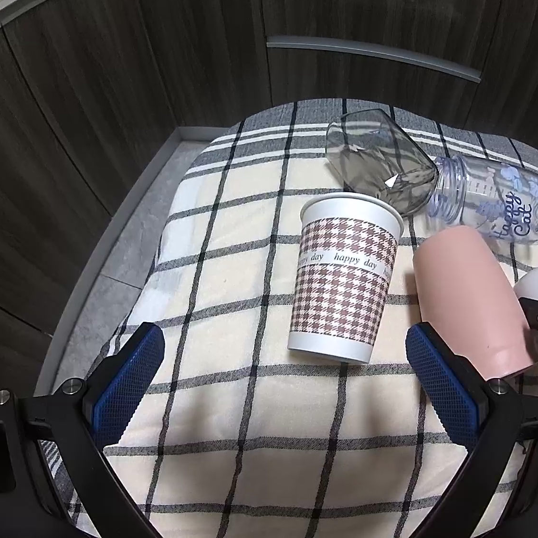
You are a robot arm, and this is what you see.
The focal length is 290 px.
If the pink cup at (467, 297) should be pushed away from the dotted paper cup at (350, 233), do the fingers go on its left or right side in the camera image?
Left
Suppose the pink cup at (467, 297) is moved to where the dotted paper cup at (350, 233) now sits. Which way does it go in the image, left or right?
Left
